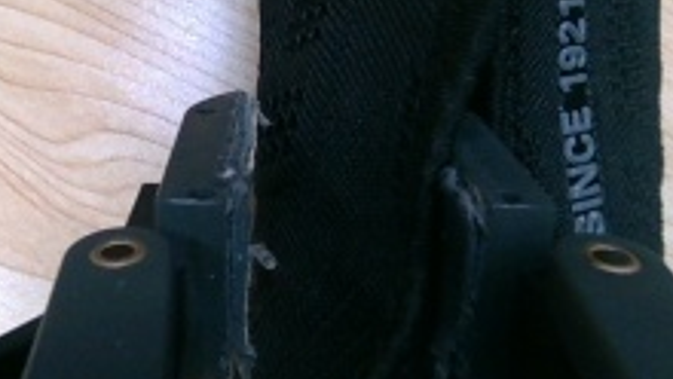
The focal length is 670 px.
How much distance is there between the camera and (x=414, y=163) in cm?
8.9

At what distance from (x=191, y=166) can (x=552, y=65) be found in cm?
5.3

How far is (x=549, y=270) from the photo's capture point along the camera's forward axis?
2.98 inches

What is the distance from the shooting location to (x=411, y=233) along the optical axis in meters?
0.090

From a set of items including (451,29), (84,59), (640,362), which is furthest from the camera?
(84,59)

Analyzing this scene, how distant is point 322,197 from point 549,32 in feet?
0.131

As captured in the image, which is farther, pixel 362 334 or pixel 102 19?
pixel 102 19

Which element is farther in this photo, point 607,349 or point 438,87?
point 438,87

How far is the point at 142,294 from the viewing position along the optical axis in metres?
0.065

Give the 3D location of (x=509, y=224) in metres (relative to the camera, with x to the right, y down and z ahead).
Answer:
(0.019, 0.004, 0.077)

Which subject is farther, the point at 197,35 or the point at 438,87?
the point at 197,35

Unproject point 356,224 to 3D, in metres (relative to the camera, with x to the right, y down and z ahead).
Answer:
(0.003, 0.005, 0.096)

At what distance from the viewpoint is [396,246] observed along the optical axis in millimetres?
92

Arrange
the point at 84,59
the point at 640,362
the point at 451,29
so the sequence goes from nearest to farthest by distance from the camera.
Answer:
the point at 640,362, the point at 451,29, the point at 84,59

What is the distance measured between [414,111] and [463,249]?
0.019 metres

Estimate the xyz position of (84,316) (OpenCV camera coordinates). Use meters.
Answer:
(-0.024, 0.012, 0.061)

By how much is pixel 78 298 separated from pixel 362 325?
4.3cm

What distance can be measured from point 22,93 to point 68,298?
11.4 cm

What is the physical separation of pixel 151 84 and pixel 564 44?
0.106 meters

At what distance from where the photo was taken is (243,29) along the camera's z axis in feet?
0.570

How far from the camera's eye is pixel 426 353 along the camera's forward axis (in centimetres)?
9.1

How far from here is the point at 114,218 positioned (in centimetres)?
15.9

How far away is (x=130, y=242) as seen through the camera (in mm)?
72
